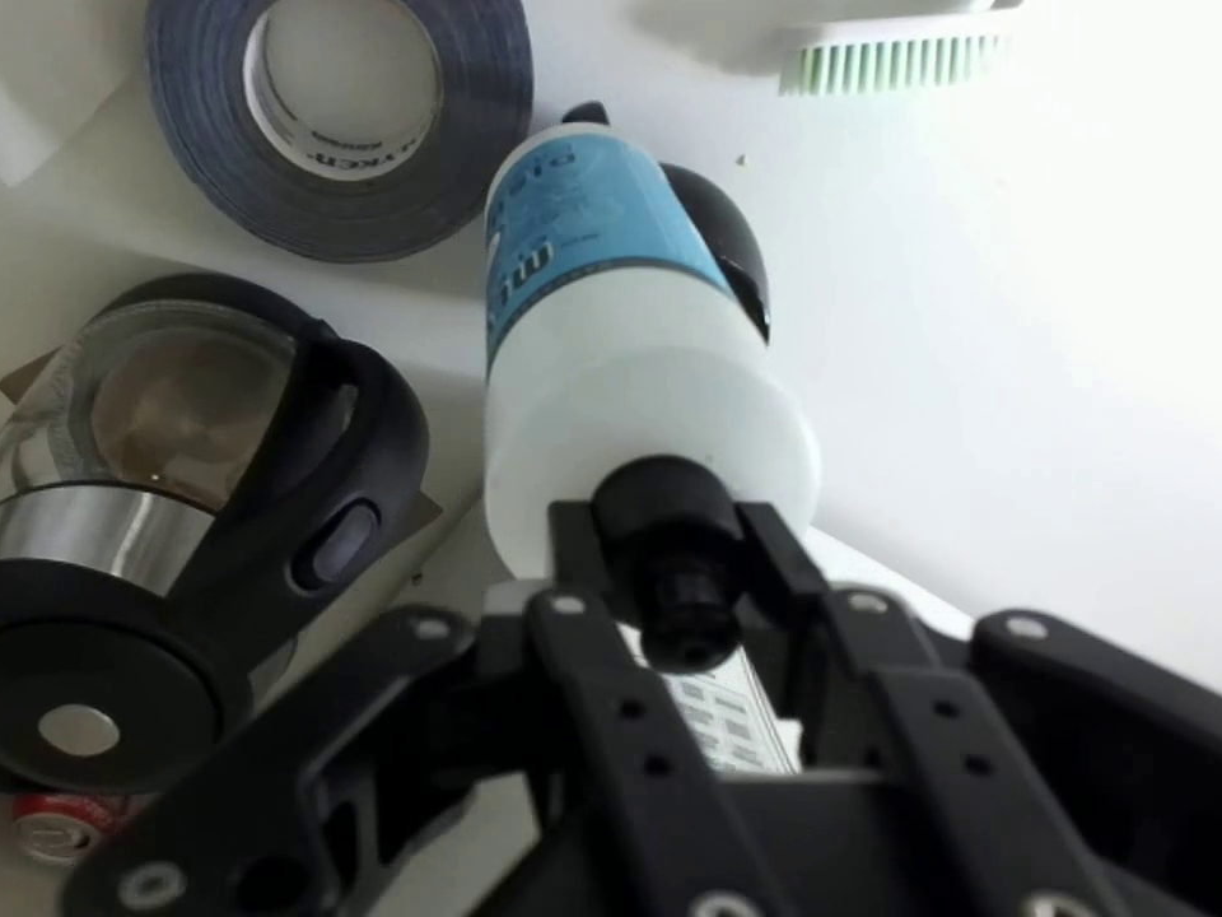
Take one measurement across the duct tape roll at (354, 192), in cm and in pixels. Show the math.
Physical size ≈ 14.9 cm
Opposite edges: (163, 131), (526, 131)
Apparent size = 526 − 163 = 363 px
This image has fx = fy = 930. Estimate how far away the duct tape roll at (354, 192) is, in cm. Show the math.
Depth = focal length × physical size ÷ apparent size = 930 × 14.9 ÷ 363 = 38.2 cm
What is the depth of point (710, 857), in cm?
7.4
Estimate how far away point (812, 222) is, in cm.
45.8
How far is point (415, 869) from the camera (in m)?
0.39
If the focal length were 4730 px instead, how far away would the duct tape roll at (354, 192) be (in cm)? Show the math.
Depth = focal length × physical size ÷ apparent size = 4730 × 14.9 ÷ 363 = 194.2 cm
